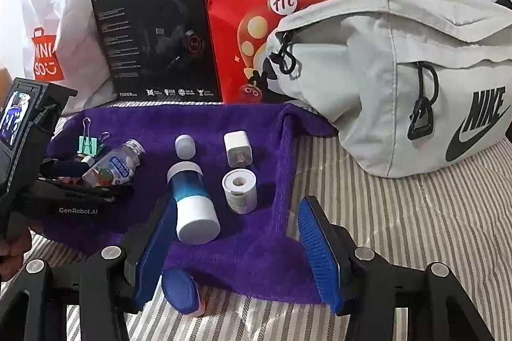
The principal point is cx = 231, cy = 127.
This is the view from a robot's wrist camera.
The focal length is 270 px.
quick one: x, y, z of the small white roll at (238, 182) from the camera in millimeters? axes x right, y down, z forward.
(1, 46, 239)

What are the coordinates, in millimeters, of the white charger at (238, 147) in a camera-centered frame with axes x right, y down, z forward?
(1, 16, 279)

